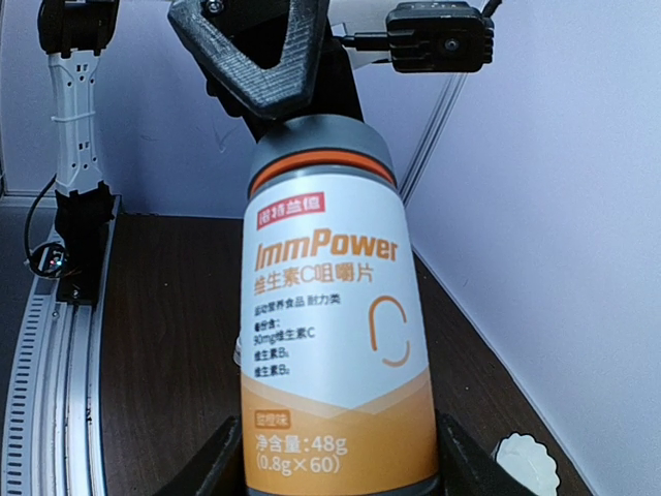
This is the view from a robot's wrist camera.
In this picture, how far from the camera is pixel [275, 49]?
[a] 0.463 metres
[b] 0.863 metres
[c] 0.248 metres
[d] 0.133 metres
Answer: d
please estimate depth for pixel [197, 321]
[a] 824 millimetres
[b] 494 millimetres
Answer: b
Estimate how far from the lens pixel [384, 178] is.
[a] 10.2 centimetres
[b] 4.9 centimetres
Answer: a
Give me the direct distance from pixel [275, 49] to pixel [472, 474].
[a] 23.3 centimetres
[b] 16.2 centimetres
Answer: b
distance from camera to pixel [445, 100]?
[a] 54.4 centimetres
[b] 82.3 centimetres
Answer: b
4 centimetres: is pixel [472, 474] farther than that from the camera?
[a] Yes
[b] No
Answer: a
